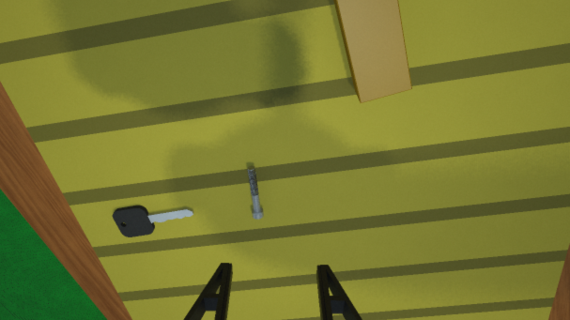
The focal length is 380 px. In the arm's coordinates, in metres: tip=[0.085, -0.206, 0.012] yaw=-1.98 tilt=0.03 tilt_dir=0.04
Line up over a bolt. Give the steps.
Bolt: at (254, 193)
Going straight down, the gripper lands at: (278, 143)
Gap right in the picture ≈ -0.014 m
Gap up in the picture ≈ -0.033 m
Picture right, in the arm's axes = (cos(yaw), sin(yaw)) = (cos(-1.98), sin(-1.98)) = (-0.398, -0.917)
Picture up, in the arm's axes = (-sin(yaw), cos(yaw)) = (0.917, -0.398)
Move = gap right × picture right + gap up × picture up = -0.014 × (-0.398, -0.917) + (-0.033) × (0.917, -0.398) = (-0.025, 0.026) m
New position = tip + move = (0.085, -0.206) + (-0.025, 0.026) = (0.060, -0.180) m
Distance to move = √((-0.025)² + 0.026²) = 0.036 m
Lined up to begin with (within 0.02 m)? 0.036 ≥ 0.02, so no
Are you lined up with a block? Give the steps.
Block: at (372, 30)
Going straight down, the gripper lands at: (278, 143)
Gap right in the picture ≈ 0.043 m
Gap up in the picture ≈ 0.072 m
Picture right, in the arm's axes = (cos(yaw), sin(yaw)) = (cos(-1.98), sin(-1.98)) = (-0.398, -0.917)
Picture up, in the arm's axes = (-sin(yaw), cos(yaw)) = (0.917, -0.398)
Move = gap right × picture right + gap up × picture up = 0.043 × (-0.398, -0.917) + 0.072 × (0.917, -0.398) = (0.049, -0.068) m
New position = tip + move = (0.085, -0.206) + (0.049, -0.068) = (0.134, -0.274) m
Distance to move = √(0.049² + (-0.068)²) = 0.084 m
Lined up (within 0.02 m)? 0.084 ≥ 0.02, so no
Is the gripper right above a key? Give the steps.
Key: at (144, 220)
Going straight down, the gripper lands at: (278, 143)
Gap right in the picture ≈ -0.091 m
Gap up in the picture ≈ -0.060 m
Picture right, in the arm's axes = (cos(yaw), sin(yaw)) = (cos(-1.98), sin(-1.98)) = (-0.398, -0.917)
Picture up, in the arm's axes = (-sin(yaw), cos(yaw)) = (0.917, -0.398)
Move = gap right × picture right + gap up × picture up = -0.091 × (-0.398, -0.917) + (-0.060) × (0.917, -0.398) = (-0.019, 0.107) m
New position = tip + move = (0.085, -0.206) + (-0.019, 0.107) = (0.066, -0.099) m
Distance to move = √((-0.019)² + 0.107²) = 0.109 m
Lined up (within 0.02 m)? 0.109 ≥ 0.02, so no
